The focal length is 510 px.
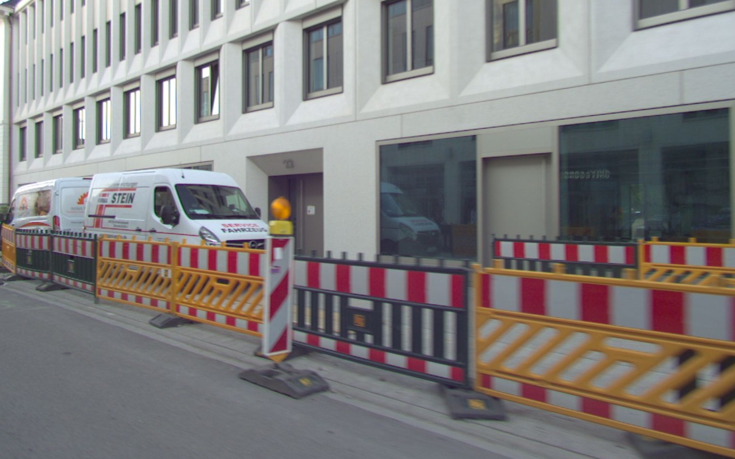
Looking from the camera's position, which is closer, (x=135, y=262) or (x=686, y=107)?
(x=135, y=262)

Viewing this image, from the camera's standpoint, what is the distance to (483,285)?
1032 cm

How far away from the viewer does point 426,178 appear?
430 inches

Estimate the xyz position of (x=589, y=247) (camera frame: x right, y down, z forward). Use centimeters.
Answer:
(330, 24, 807)

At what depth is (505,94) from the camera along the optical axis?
387 inches

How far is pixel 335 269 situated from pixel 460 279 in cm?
331

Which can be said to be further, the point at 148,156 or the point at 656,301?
the point at 148,156

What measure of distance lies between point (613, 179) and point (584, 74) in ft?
5.91

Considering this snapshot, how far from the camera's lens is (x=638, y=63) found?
8493mm

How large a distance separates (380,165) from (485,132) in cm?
257

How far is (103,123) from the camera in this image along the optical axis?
21.5 meters

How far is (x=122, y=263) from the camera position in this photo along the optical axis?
7.43 m

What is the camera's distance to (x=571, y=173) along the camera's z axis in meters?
8.94

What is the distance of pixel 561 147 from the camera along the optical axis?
917 cm

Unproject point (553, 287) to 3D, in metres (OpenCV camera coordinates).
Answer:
(3.27, 0.99, 9.57)

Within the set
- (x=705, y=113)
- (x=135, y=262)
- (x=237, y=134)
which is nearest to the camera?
(x=135, y=262)

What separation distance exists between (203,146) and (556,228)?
10993mm

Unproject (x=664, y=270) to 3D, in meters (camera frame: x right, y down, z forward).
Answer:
(4.08, 0.54, 7.58)

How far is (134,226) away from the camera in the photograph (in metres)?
10.3

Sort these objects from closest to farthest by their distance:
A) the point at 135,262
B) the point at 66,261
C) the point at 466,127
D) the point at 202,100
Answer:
the point at 135,262
the point at 66,261
the point at 466,127
the point at 202,100

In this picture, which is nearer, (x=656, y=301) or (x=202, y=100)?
(x=656, y=301)

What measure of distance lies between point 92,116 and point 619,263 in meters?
21.4

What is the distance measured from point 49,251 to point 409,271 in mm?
7273
